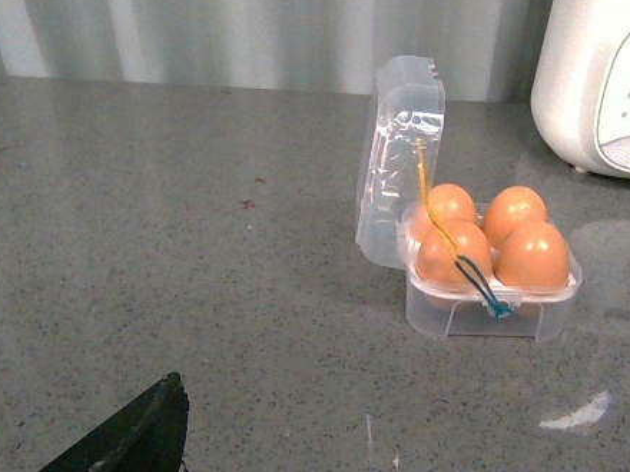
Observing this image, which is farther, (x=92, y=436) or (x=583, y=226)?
(x=583, y=226)

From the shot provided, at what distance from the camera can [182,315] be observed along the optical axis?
342 millimetres

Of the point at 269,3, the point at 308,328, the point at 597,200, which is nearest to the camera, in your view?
the point at 308,328

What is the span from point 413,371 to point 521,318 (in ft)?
0.23

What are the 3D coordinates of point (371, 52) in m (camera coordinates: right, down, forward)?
(0.074, -0.234, 0.741)

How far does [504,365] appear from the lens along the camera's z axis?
30.1cm

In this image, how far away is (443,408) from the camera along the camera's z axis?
0.27 metres

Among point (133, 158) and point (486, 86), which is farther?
point (486, 86)

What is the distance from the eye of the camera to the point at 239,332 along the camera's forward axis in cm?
32.7

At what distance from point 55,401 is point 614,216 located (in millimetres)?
428

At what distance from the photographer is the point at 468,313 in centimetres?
31.0

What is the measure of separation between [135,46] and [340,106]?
0.918ft

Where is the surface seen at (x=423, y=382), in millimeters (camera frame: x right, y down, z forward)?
(56, 76, 289)

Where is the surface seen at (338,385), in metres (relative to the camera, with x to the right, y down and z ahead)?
(0.012, 0.076, 0.288)

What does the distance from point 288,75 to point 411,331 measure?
20.59 inches

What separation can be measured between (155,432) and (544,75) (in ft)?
1.84

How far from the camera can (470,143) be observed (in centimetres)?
61.2

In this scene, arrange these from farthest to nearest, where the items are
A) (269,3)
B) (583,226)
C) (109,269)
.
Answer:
(269,3) > (583,226) > (109,269)

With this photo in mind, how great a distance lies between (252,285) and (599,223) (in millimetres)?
285

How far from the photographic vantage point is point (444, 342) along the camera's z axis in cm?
31.7

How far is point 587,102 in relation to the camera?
48.2 cm

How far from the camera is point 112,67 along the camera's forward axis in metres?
0.79

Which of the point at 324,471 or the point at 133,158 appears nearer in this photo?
the point at 324,471
